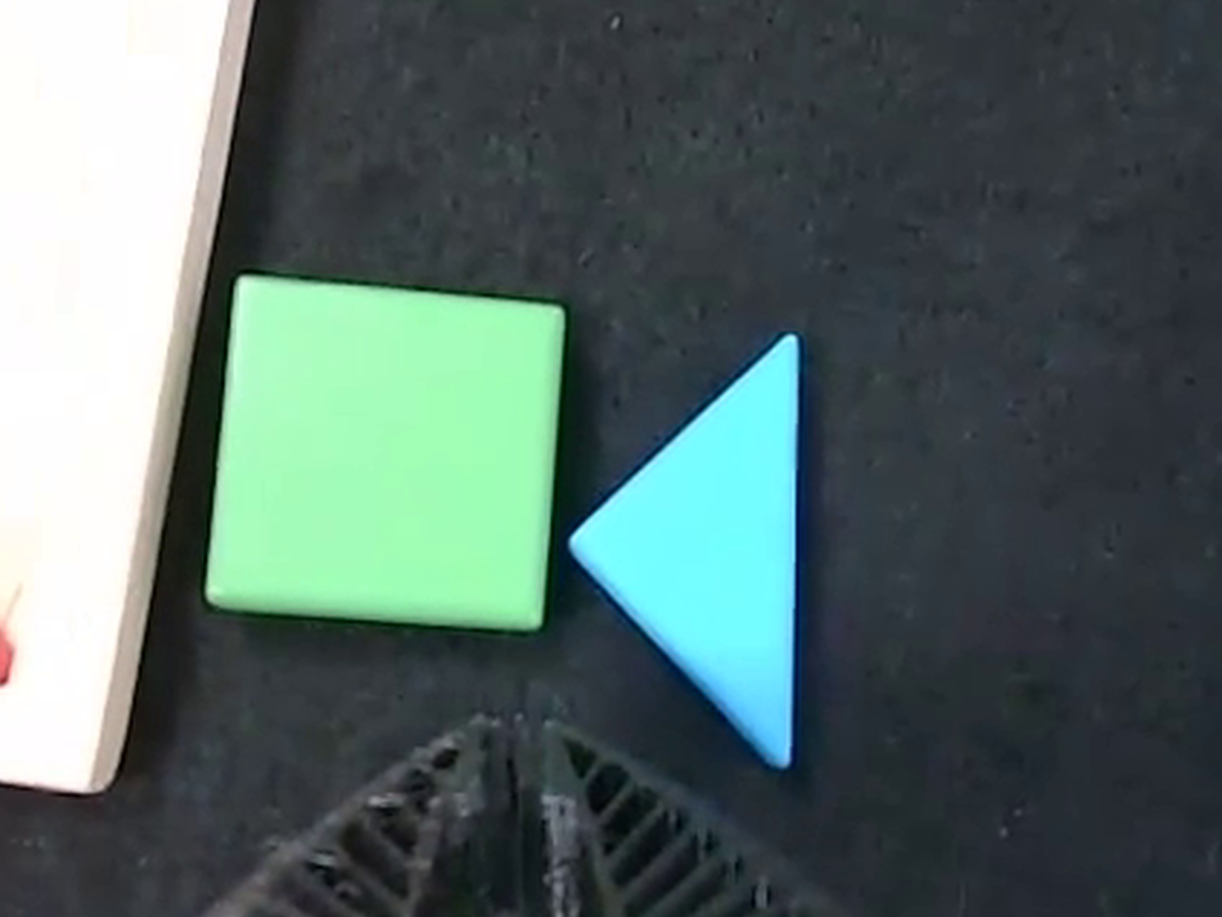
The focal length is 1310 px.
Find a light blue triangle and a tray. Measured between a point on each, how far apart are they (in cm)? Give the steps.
Light blue triangle: pixel (719, 549), depth ≈ 14.8 cm
Tray: pixel (33, 350), depth ≈ 15.1 cm
Gap across the image ≈ 8.2 cm
Depth gap = 15.1 - 14.8 = 0.3 cm
Total distance = sqrt(gap across the image^2 + depth gap^2) = sqrt(8.2^2 + 0.3^2) = 8.2 cm
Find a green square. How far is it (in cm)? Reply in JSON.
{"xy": [390, 448], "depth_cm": 14.5}
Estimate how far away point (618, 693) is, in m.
0.154
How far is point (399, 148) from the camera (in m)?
0.158
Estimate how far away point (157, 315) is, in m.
0.147
